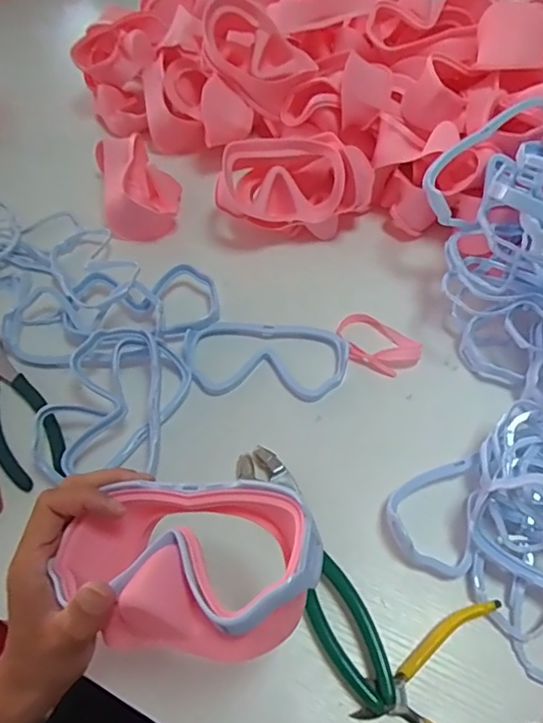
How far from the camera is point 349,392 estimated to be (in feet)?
1.657

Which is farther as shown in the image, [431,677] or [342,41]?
[342,41]

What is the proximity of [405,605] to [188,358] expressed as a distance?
28.4cm

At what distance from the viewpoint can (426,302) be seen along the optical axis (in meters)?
0.564

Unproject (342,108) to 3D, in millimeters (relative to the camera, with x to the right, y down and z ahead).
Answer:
(76, -272, 583)

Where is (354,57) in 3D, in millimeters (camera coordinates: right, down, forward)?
(86, -316, 564)

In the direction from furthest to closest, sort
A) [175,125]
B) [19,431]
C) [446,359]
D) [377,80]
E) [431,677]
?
1. [175,125]
2. [377,80]
3. [446,359]
4. [19,431]
5. [431,677]

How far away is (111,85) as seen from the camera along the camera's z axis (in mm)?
704

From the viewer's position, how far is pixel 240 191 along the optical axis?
58.2 centimetres

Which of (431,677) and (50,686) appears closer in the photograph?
(50,686)

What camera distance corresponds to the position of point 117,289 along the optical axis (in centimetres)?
51.9

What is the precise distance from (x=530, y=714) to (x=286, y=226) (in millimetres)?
474

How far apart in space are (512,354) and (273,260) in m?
0.261

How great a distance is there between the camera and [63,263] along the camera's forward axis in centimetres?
59.6

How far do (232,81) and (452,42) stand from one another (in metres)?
0.245

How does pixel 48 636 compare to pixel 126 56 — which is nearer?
pixel 48 636

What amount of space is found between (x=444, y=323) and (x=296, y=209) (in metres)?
0.198

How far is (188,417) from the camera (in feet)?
1.615

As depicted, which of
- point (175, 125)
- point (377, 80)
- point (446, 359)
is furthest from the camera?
point (175, 125)

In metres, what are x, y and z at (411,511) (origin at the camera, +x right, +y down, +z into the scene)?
(0.111, 0.119, 0.434)

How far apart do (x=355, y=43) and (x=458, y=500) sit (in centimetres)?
53.8

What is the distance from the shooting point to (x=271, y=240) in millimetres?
593

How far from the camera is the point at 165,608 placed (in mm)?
264
